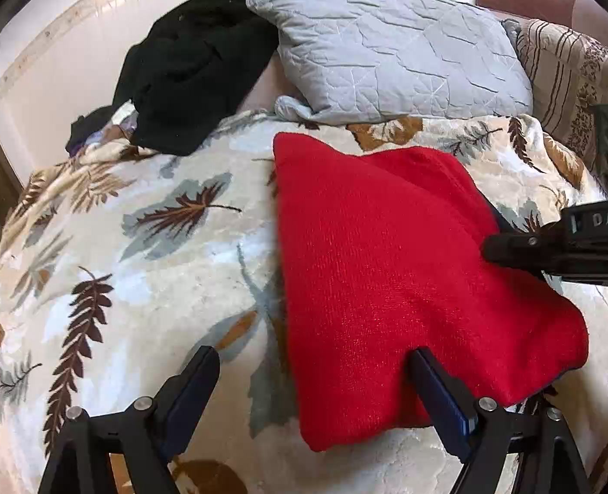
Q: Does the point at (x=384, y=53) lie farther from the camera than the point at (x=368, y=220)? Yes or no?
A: yes
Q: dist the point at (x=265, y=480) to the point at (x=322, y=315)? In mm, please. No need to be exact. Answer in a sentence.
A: They're about 104 mm apart.
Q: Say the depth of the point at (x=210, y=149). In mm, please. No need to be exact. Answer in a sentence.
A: It's 378 mm away.
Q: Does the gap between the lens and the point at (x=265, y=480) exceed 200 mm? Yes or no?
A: no
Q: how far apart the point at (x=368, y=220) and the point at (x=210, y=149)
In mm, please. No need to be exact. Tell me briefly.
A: Estimated: 326 mm.
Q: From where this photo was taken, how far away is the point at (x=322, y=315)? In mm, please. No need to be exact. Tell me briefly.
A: Close to 124 mm.
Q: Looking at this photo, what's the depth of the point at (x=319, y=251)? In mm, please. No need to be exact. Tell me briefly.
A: 143 mm from the camera.
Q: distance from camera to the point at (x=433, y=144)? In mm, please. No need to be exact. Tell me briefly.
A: Roughly 336 mm.
